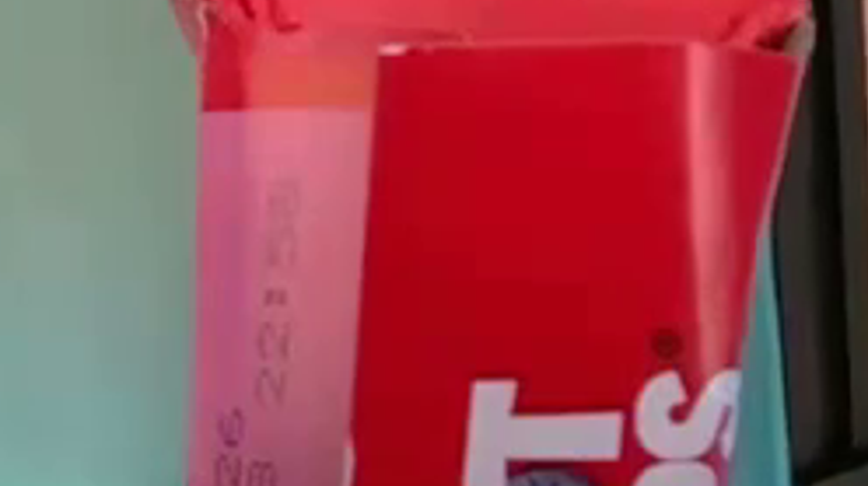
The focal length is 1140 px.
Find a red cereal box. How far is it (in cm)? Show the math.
Pixel: (491, 138)
Edge pixels: (190, 470), (726, 470)
Span in the image = 726 - 190 = 536 px
Physical span ≈ 3.2 cm
Depth = focal length · physical span / span in the image = 1140 · 3.2 / 536 = 6.8 cm
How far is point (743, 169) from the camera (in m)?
0.065
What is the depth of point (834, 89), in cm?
21.4
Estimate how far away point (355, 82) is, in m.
0.064
